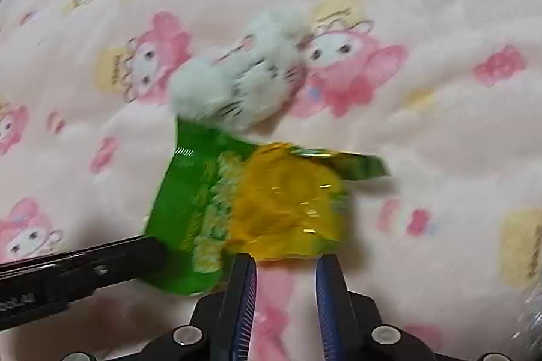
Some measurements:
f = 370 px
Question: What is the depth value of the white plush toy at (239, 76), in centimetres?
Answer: 21.6cm

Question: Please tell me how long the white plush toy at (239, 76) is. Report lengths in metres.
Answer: 0.099m

